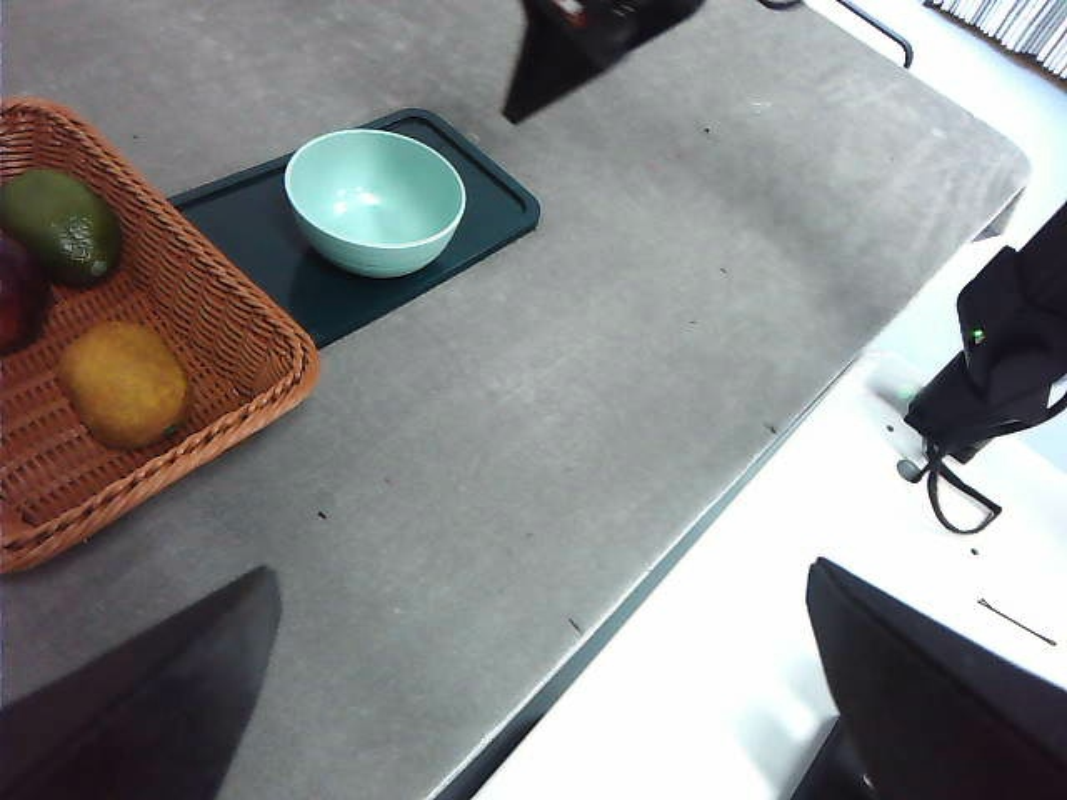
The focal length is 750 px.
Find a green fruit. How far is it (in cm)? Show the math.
Pixel: (69, 229)
Opposite edges: (15, 177), (109, 272)
Span in the image = sqrt((109 - 15)**2 + (272 - 177)**2) = 134 px
Physical span ~ 7.5 cm
Distance from the camera = focal length * physical span / span in the image = 750 * 7.5 / 134 = 42.0 cm
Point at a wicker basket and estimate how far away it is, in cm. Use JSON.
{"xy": [250, 359], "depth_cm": 44.3}
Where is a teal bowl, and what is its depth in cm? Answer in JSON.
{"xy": [375, 199], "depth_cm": 57.6}
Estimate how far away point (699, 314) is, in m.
0.604
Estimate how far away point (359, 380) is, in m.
0.494
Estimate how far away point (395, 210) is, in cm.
57.7
